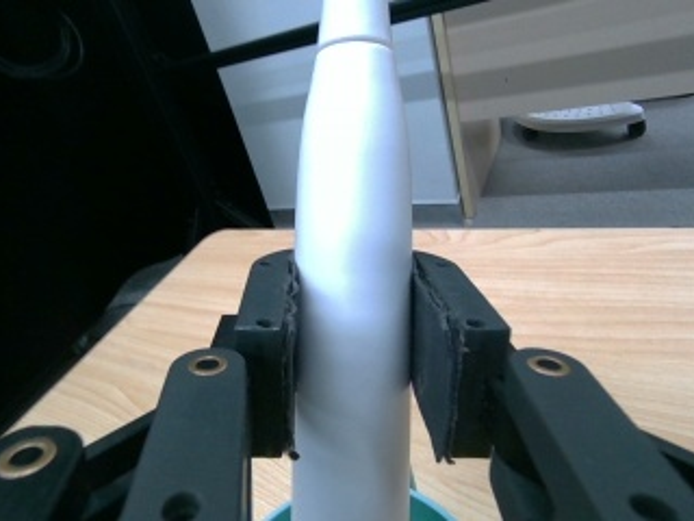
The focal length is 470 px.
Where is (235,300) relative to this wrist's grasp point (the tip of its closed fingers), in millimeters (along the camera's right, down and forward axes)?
(-105, 29, 320)

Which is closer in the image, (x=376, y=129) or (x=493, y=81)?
(x=376, y=129)

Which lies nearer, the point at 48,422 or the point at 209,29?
the point at 48,422

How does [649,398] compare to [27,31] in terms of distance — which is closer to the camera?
[649,398]

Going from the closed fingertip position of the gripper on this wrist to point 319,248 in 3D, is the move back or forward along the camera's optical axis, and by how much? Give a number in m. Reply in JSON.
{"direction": "back", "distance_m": 0.019}

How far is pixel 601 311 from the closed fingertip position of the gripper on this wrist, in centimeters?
26.0

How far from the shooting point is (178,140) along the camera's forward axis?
4.197 feet

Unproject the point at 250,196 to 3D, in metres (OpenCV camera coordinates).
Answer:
(-0.300, -0.198, 1.438)

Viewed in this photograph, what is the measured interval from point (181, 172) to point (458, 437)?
138.4 cm

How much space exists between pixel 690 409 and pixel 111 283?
1255 mm

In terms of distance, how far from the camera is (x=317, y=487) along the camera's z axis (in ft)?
0.306

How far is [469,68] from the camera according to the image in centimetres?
124.3

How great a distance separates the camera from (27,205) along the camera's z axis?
3.301ft

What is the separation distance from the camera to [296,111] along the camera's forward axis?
1388mm

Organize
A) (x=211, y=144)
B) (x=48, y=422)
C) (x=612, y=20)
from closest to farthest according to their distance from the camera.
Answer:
(x=48, y=422) < (x=612, y=20) < (x=211, y=144)

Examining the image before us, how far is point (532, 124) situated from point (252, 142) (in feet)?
3.360

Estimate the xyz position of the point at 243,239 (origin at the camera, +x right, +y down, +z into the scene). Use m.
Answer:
(-0.117, -0.023, 0.526)

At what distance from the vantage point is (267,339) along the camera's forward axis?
7.3 centimetres

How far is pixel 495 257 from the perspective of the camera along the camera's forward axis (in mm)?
386

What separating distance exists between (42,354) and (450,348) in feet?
4.044

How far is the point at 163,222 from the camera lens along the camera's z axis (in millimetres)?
1371

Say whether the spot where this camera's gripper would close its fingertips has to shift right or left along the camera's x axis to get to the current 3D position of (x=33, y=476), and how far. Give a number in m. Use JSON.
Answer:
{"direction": "left", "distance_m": 0.035}

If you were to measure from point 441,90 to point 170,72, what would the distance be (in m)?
0.730

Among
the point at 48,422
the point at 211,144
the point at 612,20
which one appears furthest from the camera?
the point at 211,144

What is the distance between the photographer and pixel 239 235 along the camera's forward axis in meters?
0.536

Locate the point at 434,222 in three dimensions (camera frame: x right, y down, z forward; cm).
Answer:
(27.8, -12.2, 153.9)

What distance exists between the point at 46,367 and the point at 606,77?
1.494 meters
